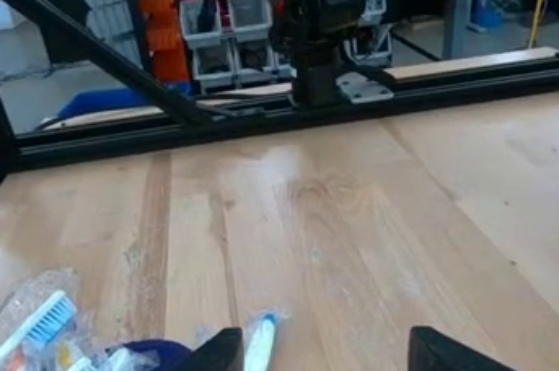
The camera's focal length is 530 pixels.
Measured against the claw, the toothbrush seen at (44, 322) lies left.
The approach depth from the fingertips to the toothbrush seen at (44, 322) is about 14.1 cm.
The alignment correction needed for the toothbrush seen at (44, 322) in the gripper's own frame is 12.6 cm to the left and 6.9 cm down.
